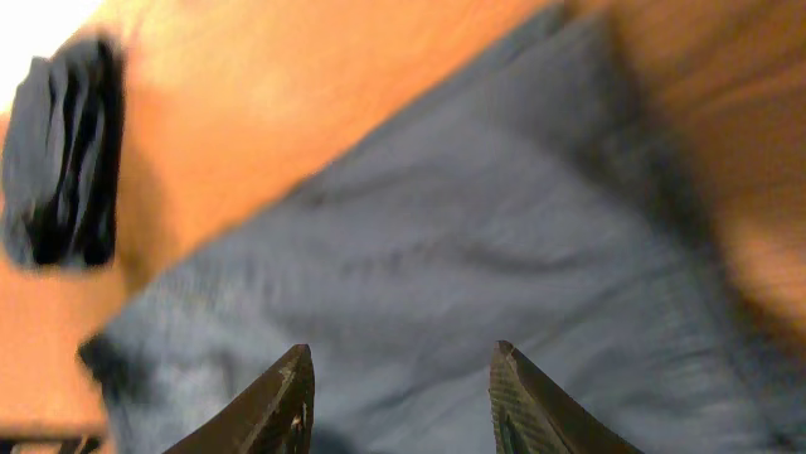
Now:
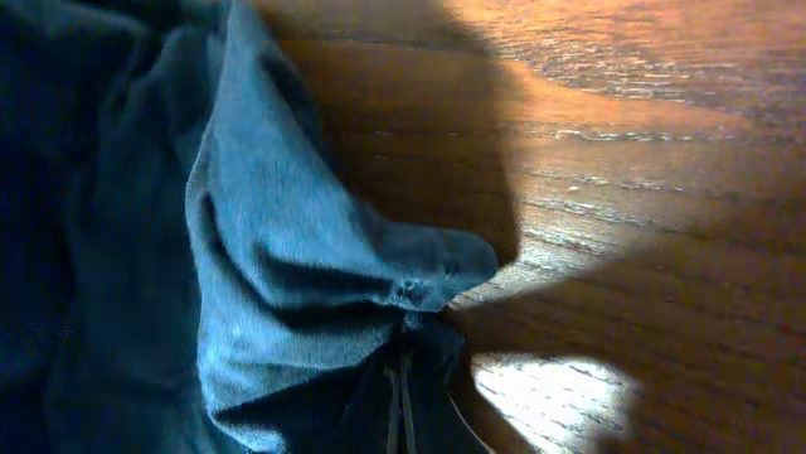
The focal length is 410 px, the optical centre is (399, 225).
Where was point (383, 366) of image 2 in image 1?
on the gripper
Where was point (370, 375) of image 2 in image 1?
on the gripper
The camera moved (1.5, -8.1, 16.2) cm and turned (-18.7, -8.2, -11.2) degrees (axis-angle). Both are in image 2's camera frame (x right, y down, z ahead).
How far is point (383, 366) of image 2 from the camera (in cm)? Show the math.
In image 1: it moves with the camera, so can't triangulate
Estimated depth ≈ 7.9 cm
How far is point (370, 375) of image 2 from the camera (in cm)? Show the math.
In image 1: it moves with the camera, so can't triangulate
Estimated depth ≈ 7.5 cm
